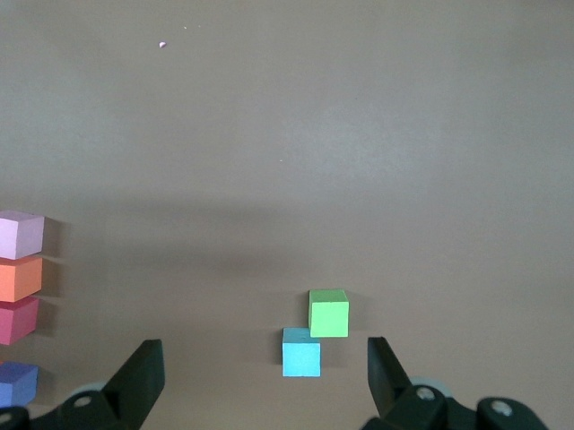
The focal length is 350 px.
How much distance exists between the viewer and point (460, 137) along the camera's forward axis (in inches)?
22.47

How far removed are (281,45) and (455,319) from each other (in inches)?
21.80

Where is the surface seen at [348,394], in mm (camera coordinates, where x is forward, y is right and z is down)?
(630, 108, 326)

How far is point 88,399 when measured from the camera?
103 millimetres

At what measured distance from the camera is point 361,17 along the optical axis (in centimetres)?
54.9

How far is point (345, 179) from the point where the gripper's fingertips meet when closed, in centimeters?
44.7

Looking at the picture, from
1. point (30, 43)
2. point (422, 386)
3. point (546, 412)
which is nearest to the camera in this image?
point (422, 386)

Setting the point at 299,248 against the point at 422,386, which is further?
the point at 299,248

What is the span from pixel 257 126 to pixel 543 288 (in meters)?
0.568

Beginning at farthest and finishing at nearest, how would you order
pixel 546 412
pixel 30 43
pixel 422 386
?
pixel 546 412
pixel 30 43
pixel 422 386

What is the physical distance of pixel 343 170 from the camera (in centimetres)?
57.9

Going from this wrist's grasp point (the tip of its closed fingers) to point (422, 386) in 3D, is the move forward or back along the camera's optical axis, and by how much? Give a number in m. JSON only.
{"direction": "back", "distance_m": 0.055}

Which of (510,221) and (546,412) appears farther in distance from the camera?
(546,412)

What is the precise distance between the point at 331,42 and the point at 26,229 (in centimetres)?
58.0

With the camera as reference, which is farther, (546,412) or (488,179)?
(546,412)

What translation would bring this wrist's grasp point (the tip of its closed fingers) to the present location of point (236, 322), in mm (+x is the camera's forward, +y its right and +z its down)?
(451, -83, 129)

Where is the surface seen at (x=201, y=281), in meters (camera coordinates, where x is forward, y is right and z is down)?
(0.606, -0.153, 0.114)

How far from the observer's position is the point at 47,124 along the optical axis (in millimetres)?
575

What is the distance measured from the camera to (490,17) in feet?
1.794

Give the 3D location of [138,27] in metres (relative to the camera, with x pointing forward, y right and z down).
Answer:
(0.554, -0.242, -0.305)

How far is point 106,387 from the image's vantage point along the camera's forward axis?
0.381 feet

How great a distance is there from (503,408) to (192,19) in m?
0.626

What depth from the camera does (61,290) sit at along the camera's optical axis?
0.611m

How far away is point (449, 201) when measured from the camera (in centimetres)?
58.4

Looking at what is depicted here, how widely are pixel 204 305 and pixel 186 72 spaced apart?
39.7cm

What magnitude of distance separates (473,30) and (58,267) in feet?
2.631

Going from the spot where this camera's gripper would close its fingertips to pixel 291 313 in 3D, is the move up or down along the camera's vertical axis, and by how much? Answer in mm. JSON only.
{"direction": "down", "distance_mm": 112}
